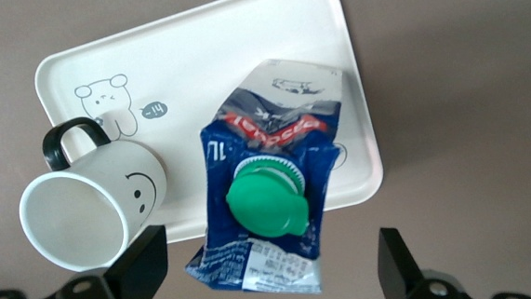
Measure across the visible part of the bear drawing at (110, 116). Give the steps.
Real span ≈ 6.2 cm
Opposite edges: (99, 81), (117, 139)
Apparent span = sqrt((117 - 99)^2 + (139 - 81)^2) = 61 px
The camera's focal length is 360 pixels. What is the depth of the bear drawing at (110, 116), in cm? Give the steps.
Depth = focal length * real span / apparent span = 360 * 6.2 / 61 = 36.6 cm
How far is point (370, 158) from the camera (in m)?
0.34
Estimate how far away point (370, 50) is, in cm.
32.5
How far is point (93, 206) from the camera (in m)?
0.35
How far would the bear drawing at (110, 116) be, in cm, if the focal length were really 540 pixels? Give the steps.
Depth = focal length * real span / apparent span = 540 * 6.2 / 61 = 54.9 cm
